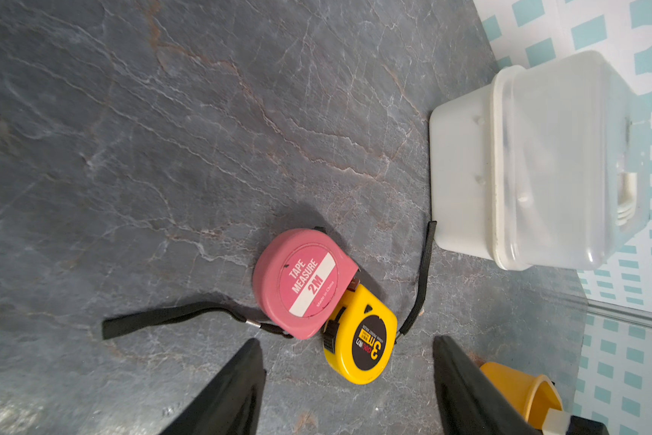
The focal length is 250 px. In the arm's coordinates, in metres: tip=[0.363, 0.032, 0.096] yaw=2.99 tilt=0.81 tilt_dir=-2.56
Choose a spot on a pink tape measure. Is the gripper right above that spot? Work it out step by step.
Pink tape measure: pixel (303, 283)
Going straight down, the gripper lands at: (276, 307)
Gap right in the image ≈ 0.018 m
Gap up in the image ≈ 0.011 m
Image right, in the arm's axes = (cos(yaw), sin(yaw)) = (cos(2.99), sin(2.99)) = (-0.989, 0.151)
Image up, in the arm's axes = (-sin(yaw), cos(yaw)) = (-0.151, -0.989)
Move = gap right × image right + gap up × image up = 0.018 × (-0.989, 0.151) + 0.011 × (-0.151, -0.989) = (-0.019, -0.008) m
Goal = tip + move = (0.363, 0.032) + (-0.019, -0.008) = (0.344, 0.024) m
Distance to move = √((-0.019)² + (-0.008)²) = 0.021 m
Lined up (within 0.02 m)? 0.021 ≥ 0.02, so no
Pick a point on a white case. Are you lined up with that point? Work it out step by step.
White case: pixel (530, 159)
Going straight down, the gripper lands at: (276, 307)
Gap right in the image ≈ 0.165 m
Gap up in the image ≈ 0.089 m
Image right, in the arm's axes = (cos(yaw), sin(yaw)) = (cos(2.99), sin(2.99)) = (-0.989, 0.151)
Image up, in the arm's axes = (-sin(yaw), cos(yaw)) = (-0.151, -0.989)
Move = gap right × image right + gap up × image up = 0.165 × (-0.989, 0.151) + 0.089 × (-0.151, -0.989) = (-0.177, -0.063) m
Goal = tip + move = (0.363, 0.032) + (-0.177, -0.063) = (0.186, -0.031) m
Distance to move = √((-0.177)² + (-0.063)²) = 0.188 m
Lined up (within 0.02 m)? 0.188 ≥ 0.02, so no
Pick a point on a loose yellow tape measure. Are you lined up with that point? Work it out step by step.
Loose yellow tape measure: pixel (361, 339)
Going straight down, the gripper lands at: (276, 307)
Gap right in the image ≈ 0.059 m
Gap up in the image ≈ -0.030 m
Image right, in the arm's axes = (cos(yaw), sin(yaw)) = (cos(2.99), sin(2.99)) = (-0.989, 0.151)
Image up, in the arm's axes = (-sin(yaw), cos(yaw)) = (-0.151, -0.989)
Move = gap right × image right + gap up × image up = 0.059 × (-0.989, 0.151) + (-0.030) × (-0.151, -0.989) = (-0.054, 0.039) m
Goal = tip + move = (0.363, 0.032) + (-0.054, 0.039) = (0.309, 0.071) m
Distance to move = √((-0.054)² + 0.039²) = 0.067 m
Lined up (within 0.02 m)? 0.067 ≥ 0.02, so no
